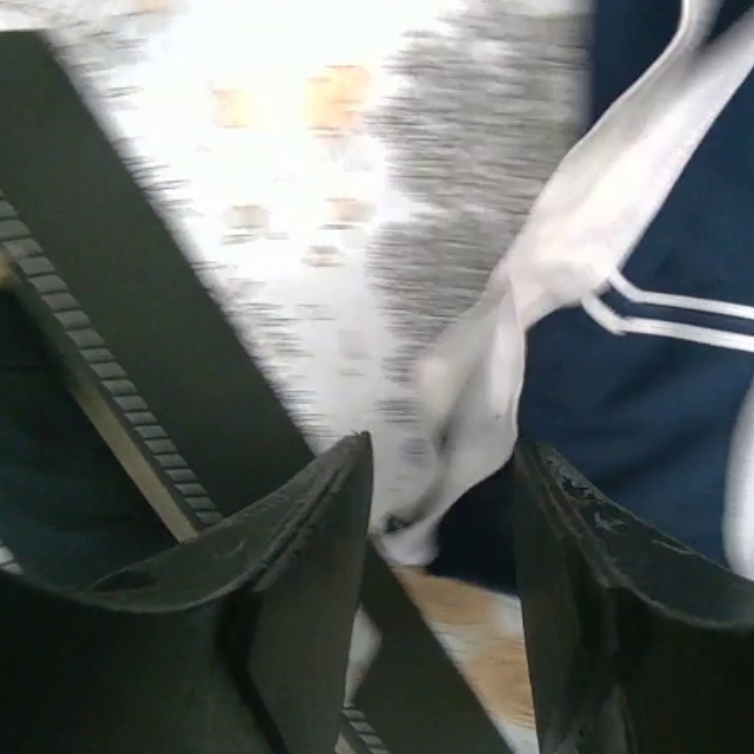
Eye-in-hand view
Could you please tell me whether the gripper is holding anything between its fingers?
The gripper does not appear to be holding anything, as its fingers are open.
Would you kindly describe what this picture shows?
The picture shows two dark gripper fingers above dark blue fabric with white trim and thin white stripes, next to a dark diagonal strip, on a blurry white, grey and orange patterned surface.
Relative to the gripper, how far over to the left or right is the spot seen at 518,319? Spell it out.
Right: two centimetres.
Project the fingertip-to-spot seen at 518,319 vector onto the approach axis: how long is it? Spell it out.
Three centimetres.
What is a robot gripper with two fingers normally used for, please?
It is normally used for grasping and moving objects.
